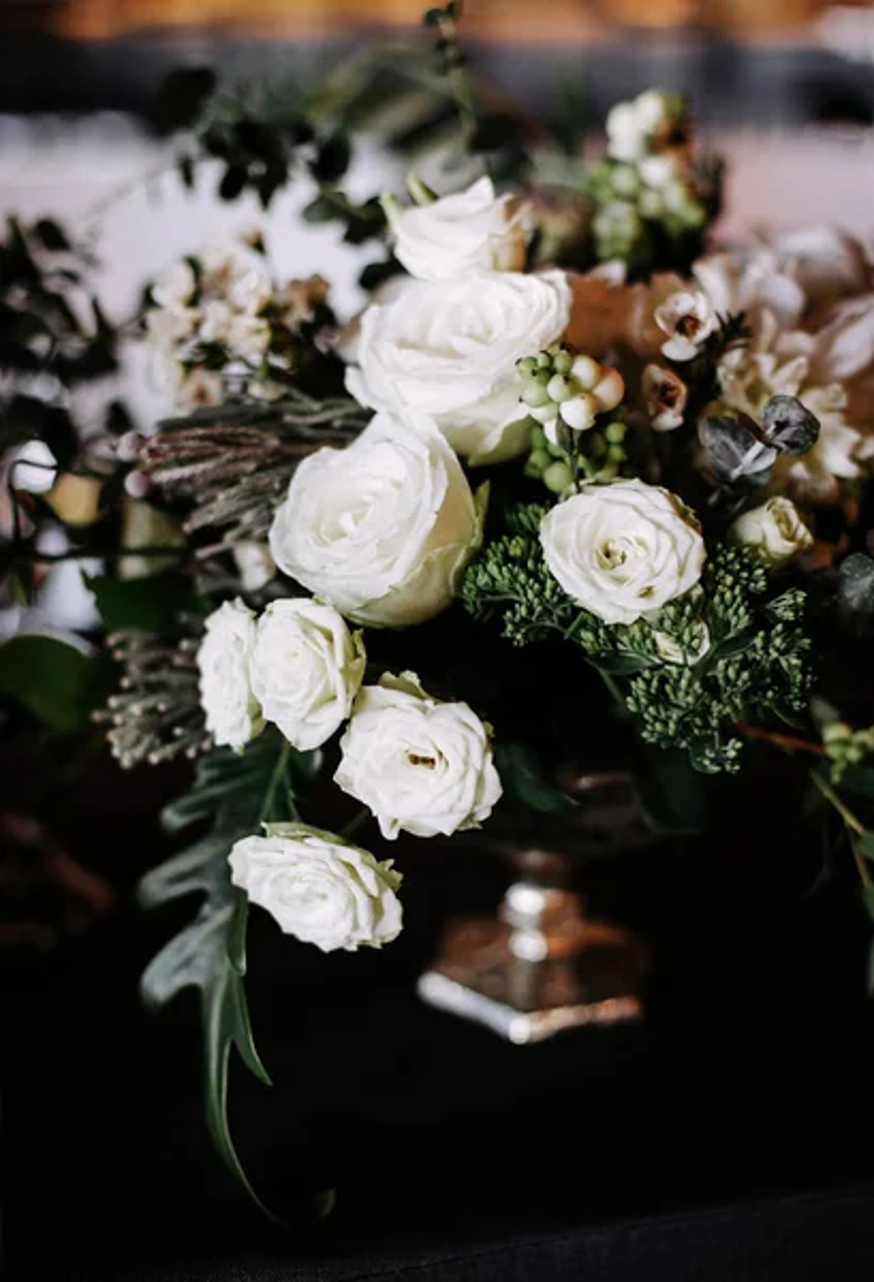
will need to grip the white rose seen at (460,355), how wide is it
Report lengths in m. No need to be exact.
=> 0.08m
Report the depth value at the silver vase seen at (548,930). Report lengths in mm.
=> 974mm
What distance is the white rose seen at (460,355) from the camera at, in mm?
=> 794mm
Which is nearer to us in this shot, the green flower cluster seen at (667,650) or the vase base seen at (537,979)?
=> the green flower cluster
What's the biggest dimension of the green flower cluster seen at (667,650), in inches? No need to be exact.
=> 5in
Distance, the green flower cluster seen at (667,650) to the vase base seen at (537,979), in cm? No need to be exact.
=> 24cm
